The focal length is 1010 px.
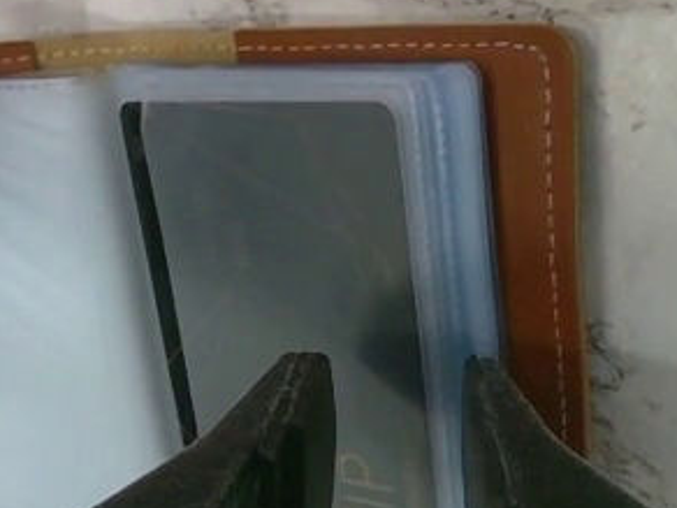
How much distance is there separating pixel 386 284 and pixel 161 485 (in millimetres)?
65

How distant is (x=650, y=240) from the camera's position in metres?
0.142

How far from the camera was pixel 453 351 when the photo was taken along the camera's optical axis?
0.505 feet

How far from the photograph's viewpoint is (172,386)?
187 millimetres

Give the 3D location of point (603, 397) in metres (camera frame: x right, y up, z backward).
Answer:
(0.042, -0.023, -0.155)

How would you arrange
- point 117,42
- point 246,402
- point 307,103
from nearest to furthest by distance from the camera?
point 246,402
point 307,103
point 117,42

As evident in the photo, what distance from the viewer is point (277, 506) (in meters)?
0.099

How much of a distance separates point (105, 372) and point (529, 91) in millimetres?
96

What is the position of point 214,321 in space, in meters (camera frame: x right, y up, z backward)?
(-0.021, -0.012, -0.176)

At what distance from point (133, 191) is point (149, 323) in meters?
0.025

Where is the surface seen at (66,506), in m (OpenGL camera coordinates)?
(-0.053, -0.050, -0.203)

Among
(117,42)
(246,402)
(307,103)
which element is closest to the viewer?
(246,402)

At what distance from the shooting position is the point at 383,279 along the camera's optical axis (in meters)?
0.154

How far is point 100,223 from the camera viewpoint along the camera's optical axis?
0.177 metres

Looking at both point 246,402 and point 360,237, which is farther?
point 360,237

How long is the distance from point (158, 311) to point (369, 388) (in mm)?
43

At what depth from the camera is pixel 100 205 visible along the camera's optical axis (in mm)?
176

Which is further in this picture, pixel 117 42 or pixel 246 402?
pixel 117 42

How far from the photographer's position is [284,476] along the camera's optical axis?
4.07 inches

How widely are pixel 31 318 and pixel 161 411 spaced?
0.029 meters

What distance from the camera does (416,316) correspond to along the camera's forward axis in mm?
154

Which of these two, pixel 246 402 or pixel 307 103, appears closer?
pixel 246 402
